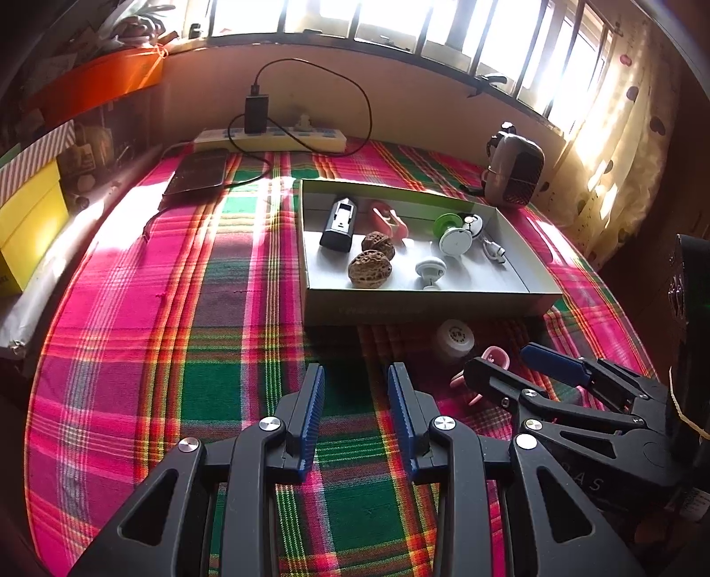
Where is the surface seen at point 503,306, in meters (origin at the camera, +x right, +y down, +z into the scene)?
(0.123, 0.004, 0.204)

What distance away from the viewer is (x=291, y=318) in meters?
0.180

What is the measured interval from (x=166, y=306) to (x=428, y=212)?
27.7 cm

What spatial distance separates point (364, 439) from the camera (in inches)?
5.41

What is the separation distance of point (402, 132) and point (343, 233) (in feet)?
1.481

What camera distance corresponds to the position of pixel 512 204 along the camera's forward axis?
40.2 centimetres

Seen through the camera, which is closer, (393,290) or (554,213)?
(393,290)

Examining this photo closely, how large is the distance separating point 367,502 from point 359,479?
0.045 ft

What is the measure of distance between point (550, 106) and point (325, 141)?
66.1 cm

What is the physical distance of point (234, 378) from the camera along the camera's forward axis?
14.5cm

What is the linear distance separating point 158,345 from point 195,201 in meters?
0.180

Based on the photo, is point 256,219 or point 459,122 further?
point 459,122

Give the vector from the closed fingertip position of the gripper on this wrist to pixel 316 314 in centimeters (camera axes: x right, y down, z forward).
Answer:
(-2.4, -2.7, 3.8)

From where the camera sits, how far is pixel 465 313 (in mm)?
198

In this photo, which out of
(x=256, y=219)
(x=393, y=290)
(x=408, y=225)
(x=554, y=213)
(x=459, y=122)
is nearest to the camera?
(x=393, y=290)

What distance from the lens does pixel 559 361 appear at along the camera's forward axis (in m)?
0.147

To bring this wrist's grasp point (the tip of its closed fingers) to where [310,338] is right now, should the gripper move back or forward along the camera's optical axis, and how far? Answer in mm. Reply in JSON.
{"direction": "forward", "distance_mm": 42}

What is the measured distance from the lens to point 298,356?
163 millimetres

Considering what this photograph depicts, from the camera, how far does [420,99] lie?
455mm

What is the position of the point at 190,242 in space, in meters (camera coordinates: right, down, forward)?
(-0.148, -0.054, 0.211)

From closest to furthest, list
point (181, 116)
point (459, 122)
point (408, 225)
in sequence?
point (408, 225) < point (181, 116) < point (459, 122)

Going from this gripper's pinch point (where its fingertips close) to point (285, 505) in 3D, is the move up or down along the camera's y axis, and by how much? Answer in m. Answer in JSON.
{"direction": "down", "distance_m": 0.067}

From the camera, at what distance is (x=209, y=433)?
4.73 inches

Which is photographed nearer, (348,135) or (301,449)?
(301,449)

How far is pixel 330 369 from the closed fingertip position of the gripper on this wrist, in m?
0.035

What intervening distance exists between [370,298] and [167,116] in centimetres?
57.8

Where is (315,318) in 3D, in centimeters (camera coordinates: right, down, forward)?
(-2.5, 1.1, 17.2)
